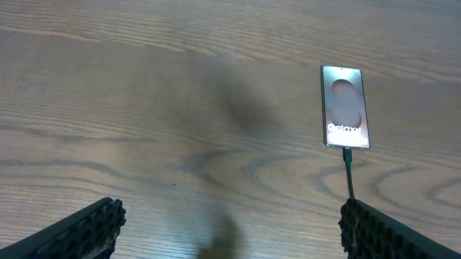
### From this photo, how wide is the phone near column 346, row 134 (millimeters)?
82 mm

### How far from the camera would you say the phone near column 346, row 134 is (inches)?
15.9 in

